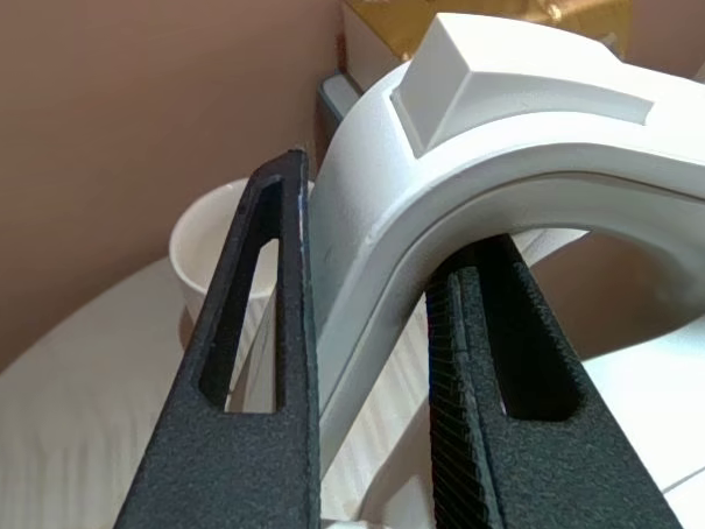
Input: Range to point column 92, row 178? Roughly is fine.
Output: 50 centimeters
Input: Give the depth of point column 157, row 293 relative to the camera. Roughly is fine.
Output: 53 centimeters
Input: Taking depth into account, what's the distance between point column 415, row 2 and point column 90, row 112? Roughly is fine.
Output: 22 centimeters
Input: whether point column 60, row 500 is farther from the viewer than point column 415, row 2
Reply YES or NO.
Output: NO
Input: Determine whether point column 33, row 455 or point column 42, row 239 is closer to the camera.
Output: point column 33, row 455
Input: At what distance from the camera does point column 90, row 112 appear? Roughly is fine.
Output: 47 centimeters
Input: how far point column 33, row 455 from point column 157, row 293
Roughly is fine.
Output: 14 centimeters
